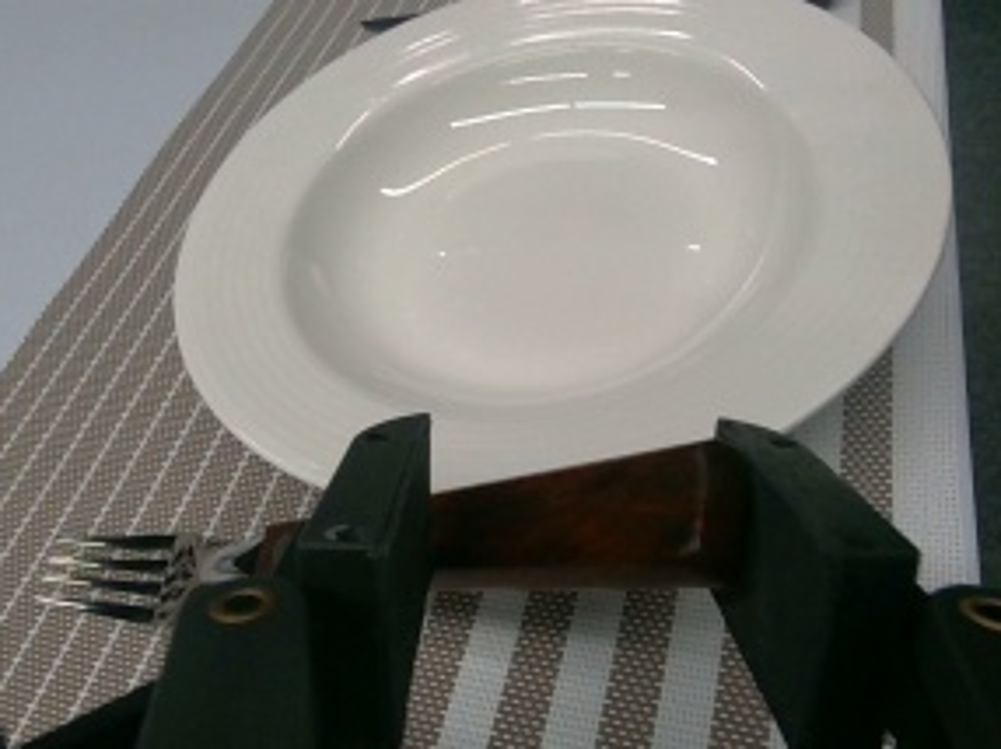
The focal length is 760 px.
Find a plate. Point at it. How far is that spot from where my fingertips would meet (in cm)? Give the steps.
Where the fingertips would meet: at (556, 464), depth ≈ 11.2 cm
Plate: at (565, 232), depth ≈ 24.1 cm
Forward = object depth − fingertip depth = 24.1 − 11.2 = 12.9 cm
Right of the fingertips ≈ 1.3 cm
Down from the fingertips ≈ -6.6 cm
Total distance = √(forward² + right² + down²) = √(12.9² + 1.3² + (-6.6)²) = 14.5 cm
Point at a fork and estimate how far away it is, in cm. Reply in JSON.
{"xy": [117, 575], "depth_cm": 21.0}
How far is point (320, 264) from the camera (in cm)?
23.6
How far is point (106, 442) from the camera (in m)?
0.24
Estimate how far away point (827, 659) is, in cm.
7.4
